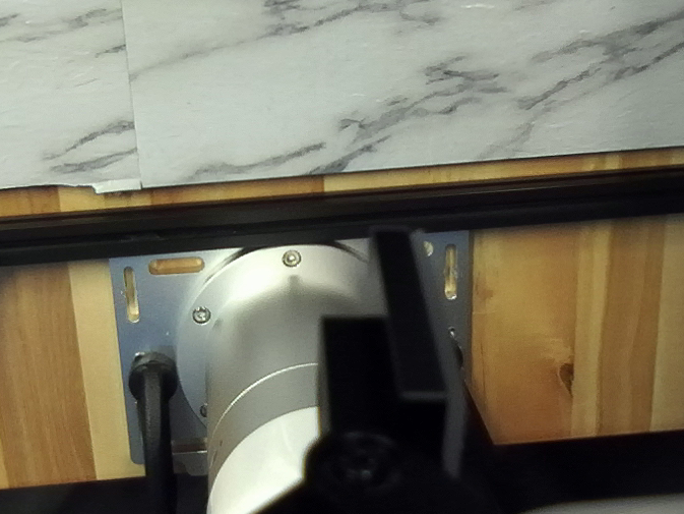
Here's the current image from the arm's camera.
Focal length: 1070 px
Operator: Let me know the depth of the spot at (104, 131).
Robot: Roughly 51.5 centimetres.
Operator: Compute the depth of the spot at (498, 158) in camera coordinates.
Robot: Roughly 54.7 centimetres.
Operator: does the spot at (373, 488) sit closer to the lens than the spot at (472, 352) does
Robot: Yes.
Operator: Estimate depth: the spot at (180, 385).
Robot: Roughly 57.1 centimetres.
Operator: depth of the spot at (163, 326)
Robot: Roughly 55.8 centimetres.
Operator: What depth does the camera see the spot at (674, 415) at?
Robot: Roughly 61.8 centimetres.
